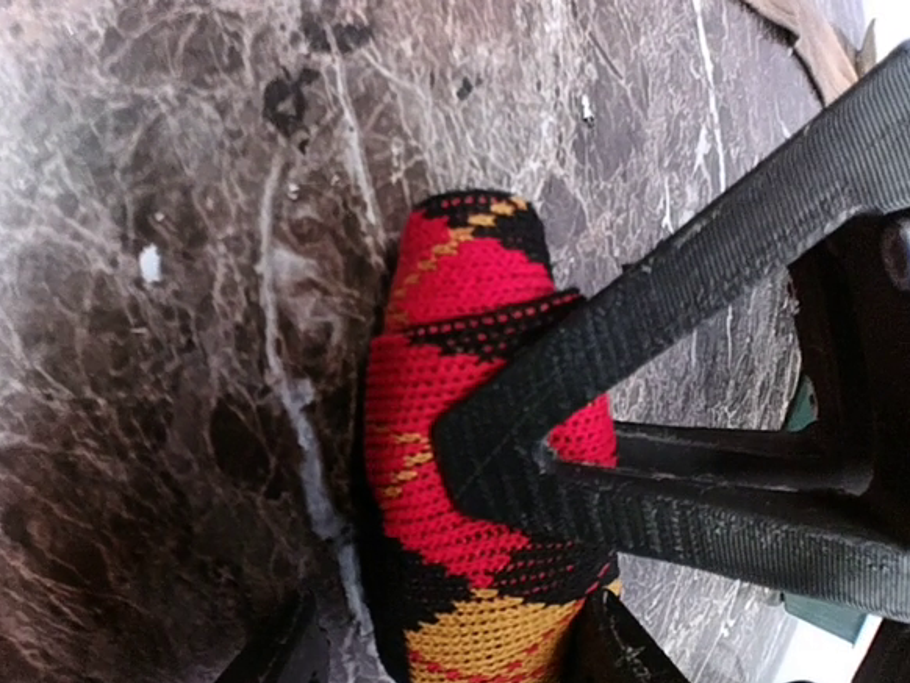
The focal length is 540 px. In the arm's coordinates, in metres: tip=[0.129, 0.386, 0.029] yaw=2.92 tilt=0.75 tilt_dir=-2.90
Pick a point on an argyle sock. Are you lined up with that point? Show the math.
Argyle sock: pixel (476, 602)
Going straight down, the gripper lands at: (447, 646)
Offset right in the image ≈ -0.007 m, after correcting for the viewing angle (in raw pixels, the point is right of the landing spot)
Offset up in the image ≈ 0.021 m
Image right, in the arm's axes = (cos(yaw), sin(yaw)) = (cos(2.92), sin(2.92)) = (-0.976, 0.220)
Image up, in the arm's axes = (-sin(yaw), cos(yaw)) = (-0.220, -0.976)
Move = offset right * image right + offset up * image up = -0.007 * (-0.976, 0.220) + 0.021 * (-0.220, -0.976) = (0.002, -0.022) m
Target = tip + move = (0.129, 0.386) + (0.002, -0.022) = (0.131, 0.364) m
Distance to move = sqrt(0.002^2 + (-0.022)^2) = 0.022 m
Lined up (within 0.02 m)? 0.022 >= 0.02, so no
